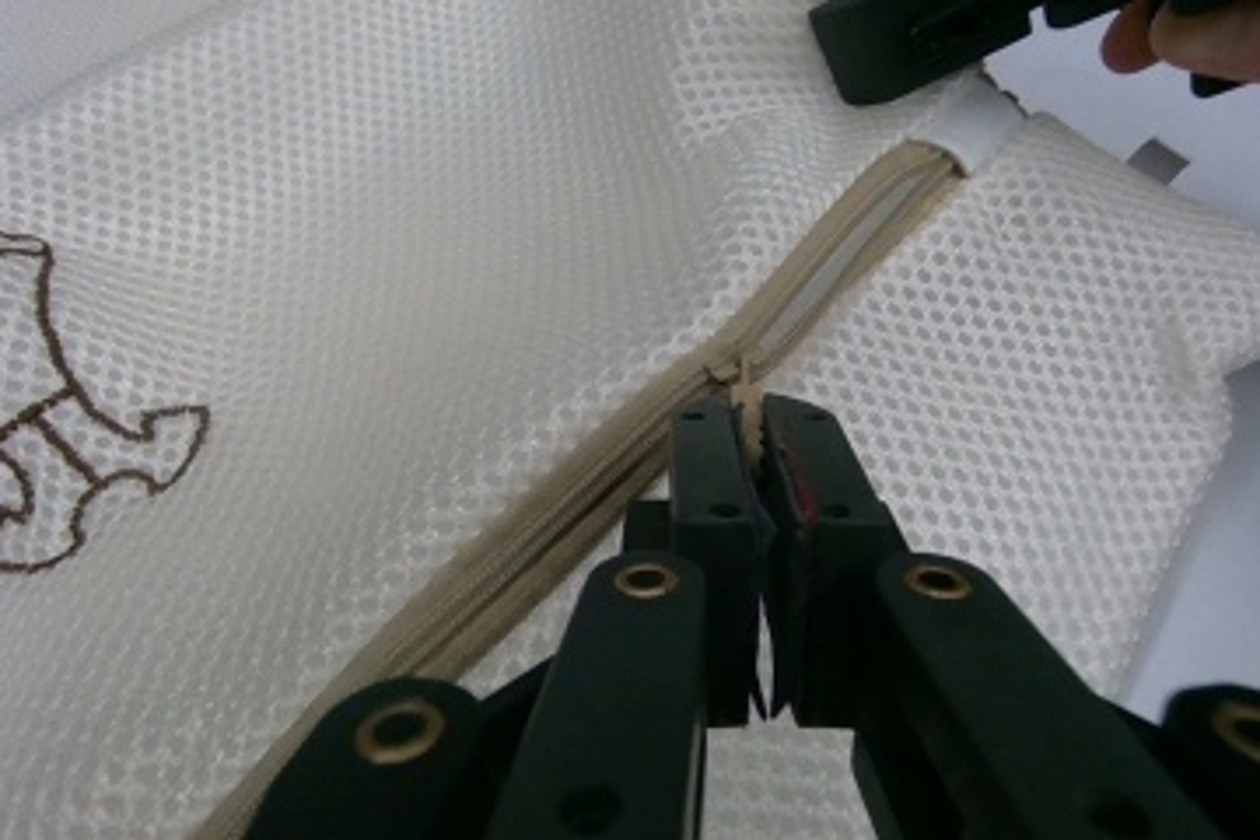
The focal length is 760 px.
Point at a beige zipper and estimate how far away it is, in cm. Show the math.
Location: (509, 568)
Endpoints: (552, 474), (605, 530)
Size in the image = √((605 - 552)² + (530 - 474)²) = 77 px
Physical size ≈ 1.2 cm
Depth = focal length × physical size / size in the image = 760 × 1.2 / 77 = 11.8 cm
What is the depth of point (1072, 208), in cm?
16.0
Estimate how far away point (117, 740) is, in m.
0.10
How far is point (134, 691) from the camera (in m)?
0.11
